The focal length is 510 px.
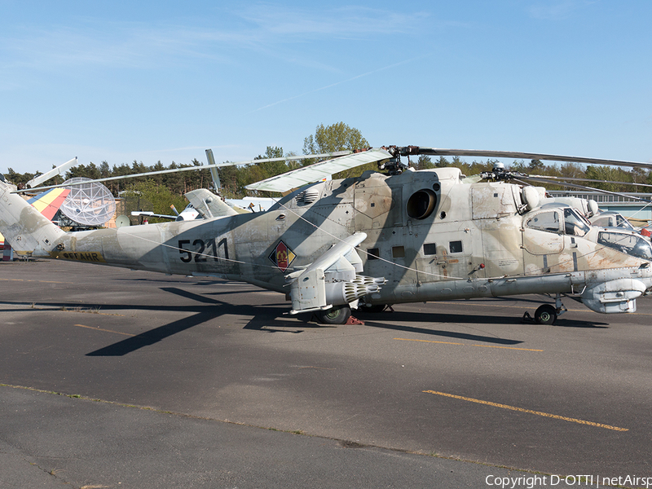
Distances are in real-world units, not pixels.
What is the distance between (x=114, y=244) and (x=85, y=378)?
8.18 m

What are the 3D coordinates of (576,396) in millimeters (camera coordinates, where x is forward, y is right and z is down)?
(8094, 3962, 2404)

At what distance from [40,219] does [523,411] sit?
16.9 m

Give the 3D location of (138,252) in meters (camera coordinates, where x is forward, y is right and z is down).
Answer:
(16.76, -6.23, 0.26)

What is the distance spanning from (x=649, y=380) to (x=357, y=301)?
6.35 m

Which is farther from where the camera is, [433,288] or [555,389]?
[433,288]

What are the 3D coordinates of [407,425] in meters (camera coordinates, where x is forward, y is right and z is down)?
(6.96, 1.11, 2.48)

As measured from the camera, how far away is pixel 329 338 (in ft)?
42.5

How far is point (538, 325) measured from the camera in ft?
46.4

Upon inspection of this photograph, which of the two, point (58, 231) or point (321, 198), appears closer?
point (321, 198)

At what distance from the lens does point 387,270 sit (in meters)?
14.4

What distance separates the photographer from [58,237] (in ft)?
57.9

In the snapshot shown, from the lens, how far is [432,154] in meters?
13.1

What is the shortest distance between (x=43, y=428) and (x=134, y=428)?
1.26m

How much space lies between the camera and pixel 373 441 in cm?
645

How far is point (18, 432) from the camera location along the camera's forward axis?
6799 mm

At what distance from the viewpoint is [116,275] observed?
30.5 metres

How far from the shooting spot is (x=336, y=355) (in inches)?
439

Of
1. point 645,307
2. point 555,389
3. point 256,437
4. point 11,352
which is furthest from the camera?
point 645,307

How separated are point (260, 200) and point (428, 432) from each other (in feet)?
132

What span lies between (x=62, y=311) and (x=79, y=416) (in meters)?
11.4

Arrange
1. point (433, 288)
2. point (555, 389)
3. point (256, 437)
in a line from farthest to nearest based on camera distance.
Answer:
point (433, 288)
point (555, 389)
point (256, 437)
